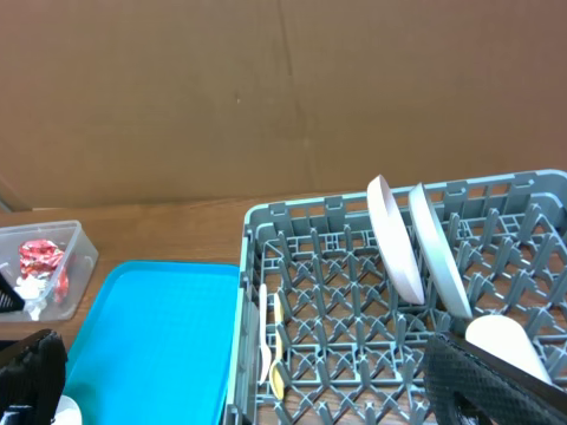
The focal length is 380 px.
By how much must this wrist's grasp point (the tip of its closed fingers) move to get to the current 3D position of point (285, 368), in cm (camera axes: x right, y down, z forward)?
(1.2, 18.5, 44.7)

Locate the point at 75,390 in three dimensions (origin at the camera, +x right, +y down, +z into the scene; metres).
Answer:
(-0.346, 0.296, 0.601)

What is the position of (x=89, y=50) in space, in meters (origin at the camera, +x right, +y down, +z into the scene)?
(-0.330, -0.276, 0.616)

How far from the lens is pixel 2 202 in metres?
1.001

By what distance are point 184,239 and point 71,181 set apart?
0.349 metres

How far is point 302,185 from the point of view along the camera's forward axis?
0.801 m

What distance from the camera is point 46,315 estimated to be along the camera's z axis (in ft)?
2.246

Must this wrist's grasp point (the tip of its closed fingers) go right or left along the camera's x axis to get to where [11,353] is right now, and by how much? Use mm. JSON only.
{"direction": "left", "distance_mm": 44}

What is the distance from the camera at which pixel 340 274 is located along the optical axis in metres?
0.657

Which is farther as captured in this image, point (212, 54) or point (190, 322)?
point (190, 322)

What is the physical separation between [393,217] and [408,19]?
0.274 meters

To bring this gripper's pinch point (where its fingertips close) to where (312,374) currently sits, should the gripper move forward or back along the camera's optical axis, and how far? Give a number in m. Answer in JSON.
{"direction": "forward", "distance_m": 0.461}

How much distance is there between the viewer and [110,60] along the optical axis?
0.627 meters

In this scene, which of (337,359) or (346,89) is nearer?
(337,359)

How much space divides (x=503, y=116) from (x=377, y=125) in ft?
0.621

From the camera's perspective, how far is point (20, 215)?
0.972m

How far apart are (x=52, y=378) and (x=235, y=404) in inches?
17.02

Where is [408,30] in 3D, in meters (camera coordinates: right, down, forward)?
(0.172, -0.254, 0.549)

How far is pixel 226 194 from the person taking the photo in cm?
84.6

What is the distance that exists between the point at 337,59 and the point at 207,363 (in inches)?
20.15

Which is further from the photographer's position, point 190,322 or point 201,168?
point 201,168

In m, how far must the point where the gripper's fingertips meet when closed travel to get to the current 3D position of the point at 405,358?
0.507

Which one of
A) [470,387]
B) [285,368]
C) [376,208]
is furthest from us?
[285,368]

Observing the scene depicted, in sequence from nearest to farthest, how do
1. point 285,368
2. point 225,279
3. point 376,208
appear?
point 376,208
point 285,368
point 225,279

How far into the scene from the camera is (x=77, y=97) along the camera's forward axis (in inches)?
27.29

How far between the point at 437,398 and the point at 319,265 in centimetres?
54.6

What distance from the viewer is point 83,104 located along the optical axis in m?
0.704
